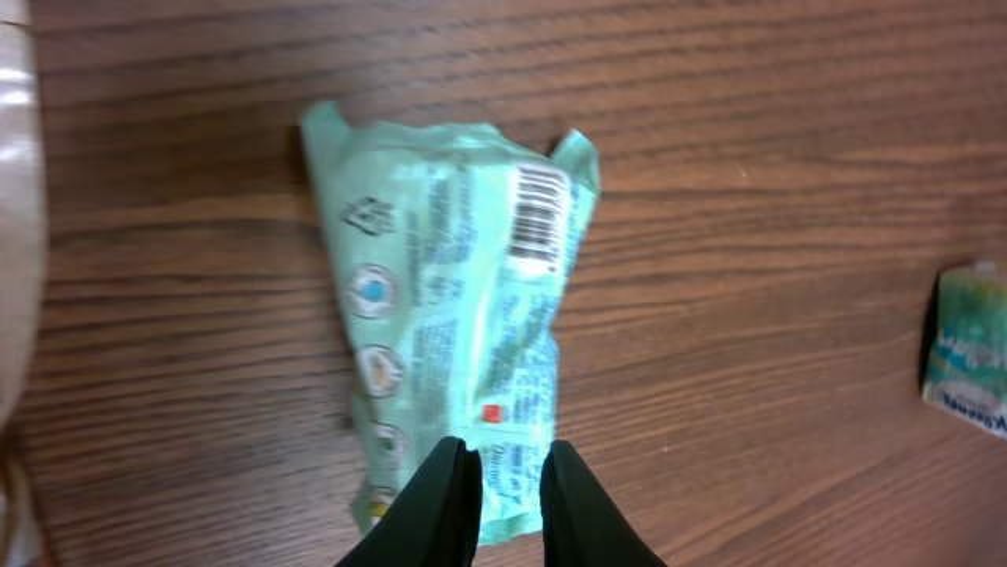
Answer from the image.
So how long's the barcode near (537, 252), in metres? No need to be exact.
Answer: About 0.03 metres.
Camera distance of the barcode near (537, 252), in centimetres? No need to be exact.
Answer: Somewhere near 13 centimetres.
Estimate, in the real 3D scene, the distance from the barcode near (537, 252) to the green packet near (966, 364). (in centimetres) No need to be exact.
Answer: Approximately 24 centimetres.
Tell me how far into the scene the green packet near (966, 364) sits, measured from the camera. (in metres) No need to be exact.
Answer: I'd estimate 0.24 metres.
